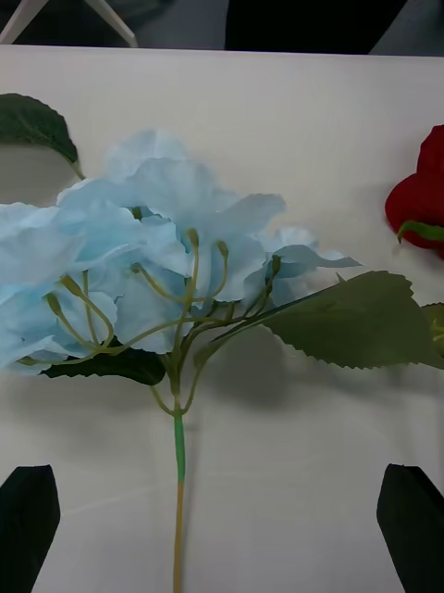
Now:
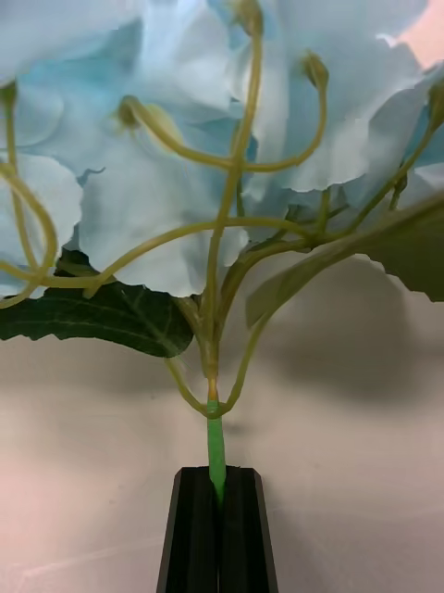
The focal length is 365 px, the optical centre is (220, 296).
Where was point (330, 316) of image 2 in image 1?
[241, 359]
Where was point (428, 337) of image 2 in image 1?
[294, 370]
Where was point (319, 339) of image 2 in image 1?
[234, 372]
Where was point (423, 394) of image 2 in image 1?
[291, 402]
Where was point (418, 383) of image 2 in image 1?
[288, 396]
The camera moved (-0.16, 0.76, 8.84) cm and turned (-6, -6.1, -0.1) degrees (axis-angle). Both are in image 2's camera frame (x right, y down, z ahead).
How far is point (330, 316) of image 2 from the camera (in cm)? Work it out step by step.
Match in image 1: (241, 359)
Lens distortion: small
Corrected for the turn = (241, 359) rotated by (6, 6.1, 0.1) degrees = (280, 321)
Shift in x = 280 − 330 = -50 px
Pixels from centre = 280 − 220 = 60 px
Depth = (focal length × move right − pixels from centre × move ahead) ÷ shift = (365 × (-0.16) − 60 × 8.84) ÷ (-50) = (-58.4 − 530.4) ÷ (-50) = -588.8 ÷ (-50) = 11.8 cm
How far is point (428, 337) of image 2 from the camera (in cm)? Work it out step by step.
Match in image 1: (294, 370)
Lens distortion: small
Corrected for the turn = (294, 370) rotated by (6, 6.1, 0.1) degrees = (334, 333)
Shift in x = 334 − 428 = -94 px
Pixels from centre = 334 − 220 = 114 px
Depth = (focal length × move right − pixels from centre × move ahead) ÷ shift = (365 × (-0.16) − 114 × 8.84) ÷ (-94) = (-58.4 − 1007.76) ÷ (-94) = -1066.16 ÷ (-94) = 11.3 cm
